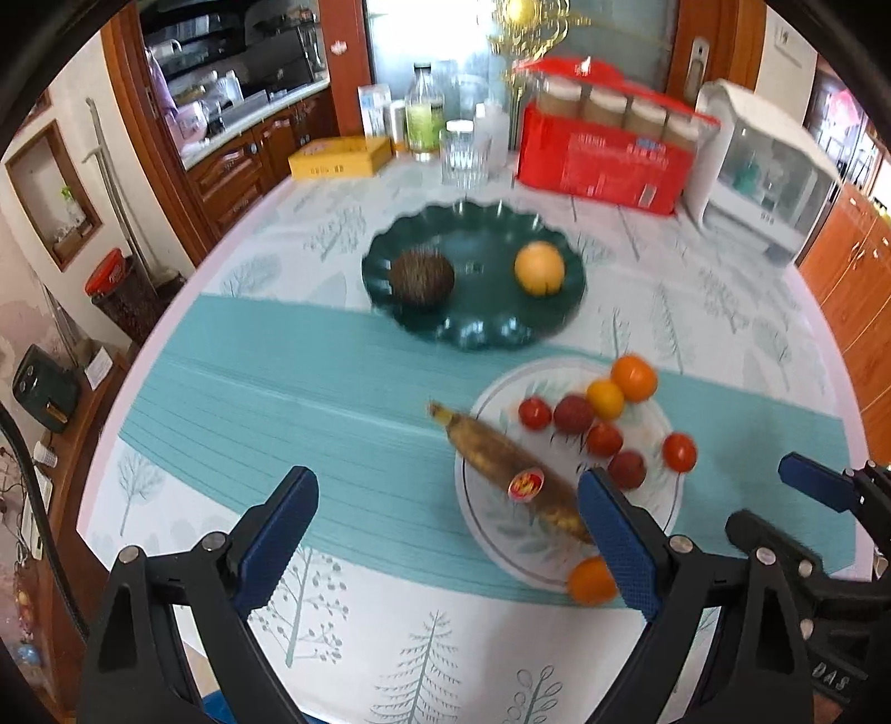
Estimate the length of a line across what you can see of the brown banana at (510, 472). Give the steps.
True size: about 3.1 cm
Edges: (499, 488), (526, 451)
Size in the image = sqrt((526 - 499)^2 + (488 - 451)^2) = 46 px
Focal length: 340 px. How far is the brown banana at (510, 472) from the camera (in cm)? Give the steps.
Depth = focal length * true size / size in the image = 340 * 3.1 / 46 = 22.9 cm
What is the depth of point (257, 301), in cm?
36.3
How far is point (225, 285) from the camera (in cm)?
38.7
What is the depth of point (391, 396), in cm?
29.2
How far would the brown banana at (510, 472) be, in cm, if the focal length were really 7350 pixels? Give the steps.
Depth = focal length * true size / size in the image = 7350 * 3.1 / 46 = 495.3 cm
